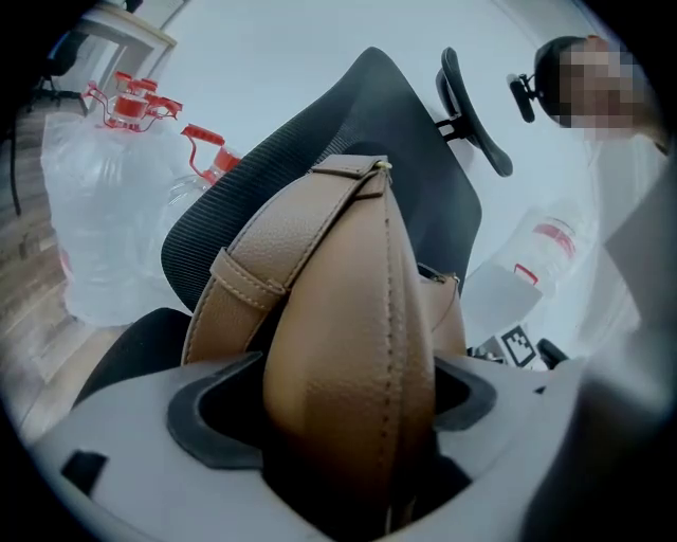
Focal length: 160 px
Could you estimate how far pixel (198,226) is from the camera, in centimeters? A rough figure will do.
approx. 9 cm
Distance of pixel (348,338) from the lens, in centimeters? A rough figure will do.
approx. 6 cm
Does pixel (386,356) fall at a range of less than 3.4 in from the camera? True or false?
true
